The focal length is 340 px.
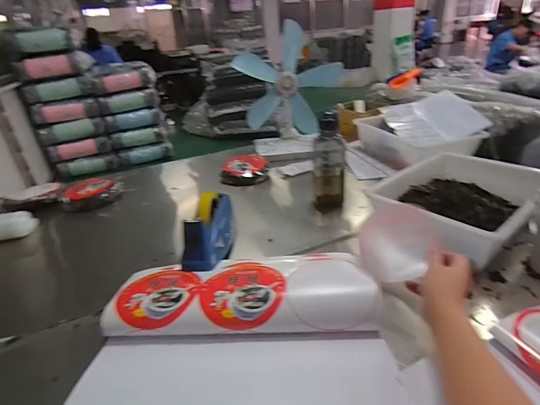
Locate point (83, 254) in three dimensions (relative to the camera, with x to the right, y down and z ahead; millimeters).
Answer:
(-579, 162, 1048)

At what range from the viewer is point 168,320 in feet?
1.789

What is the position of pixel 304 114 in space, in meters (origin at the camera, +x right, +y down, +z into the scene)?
(0.143, -0.363, 1.402)

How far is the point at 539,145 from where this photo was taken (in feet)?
3.334

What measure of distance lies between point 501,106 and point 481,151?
0.639ft

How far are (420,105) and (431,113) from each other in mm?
51

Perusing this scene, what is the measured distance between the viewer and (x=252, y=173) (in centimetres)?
111.6

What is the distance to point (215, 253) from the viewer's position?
26.53 inches

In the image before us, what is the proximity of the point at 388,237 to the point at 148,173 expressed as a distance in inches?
35.80

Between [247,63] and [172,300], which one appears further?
[247,63]

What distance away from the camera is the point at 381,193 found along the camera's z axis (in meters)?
0.844

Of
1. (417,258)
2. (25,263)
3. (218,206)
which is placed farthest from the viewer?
(25,263)

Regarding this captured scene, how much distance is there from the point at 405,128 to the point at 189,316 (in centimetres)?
105.8

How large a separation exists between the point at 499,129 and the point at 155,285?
3.648 feet

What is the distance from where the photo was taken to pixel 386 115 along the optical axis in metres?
1.339

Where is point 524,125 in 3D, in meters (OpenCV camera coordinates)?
(0.782, -0.236, 1.040)

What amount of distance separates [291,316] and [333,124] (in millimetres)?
508

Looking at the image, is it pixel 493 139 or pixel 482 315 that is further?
pixel 493 139

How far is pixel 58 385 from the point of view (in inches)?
22.27

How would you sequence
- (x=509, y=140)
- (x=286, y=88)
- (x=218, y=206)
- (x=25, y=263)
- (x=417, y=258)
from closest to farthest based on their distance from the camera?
1. (x=417, y=258)
2. (x=218, y=206)
3. (x=25, y=263)
4. (x=509, y=140)
5. (x=286, y=88)

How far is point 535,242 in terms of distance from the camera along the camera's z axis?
0.721 metres

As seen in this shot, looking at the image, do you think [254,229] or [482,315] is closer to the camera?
[482,315]

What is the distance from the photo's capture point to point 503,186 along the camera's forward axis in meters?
0.855
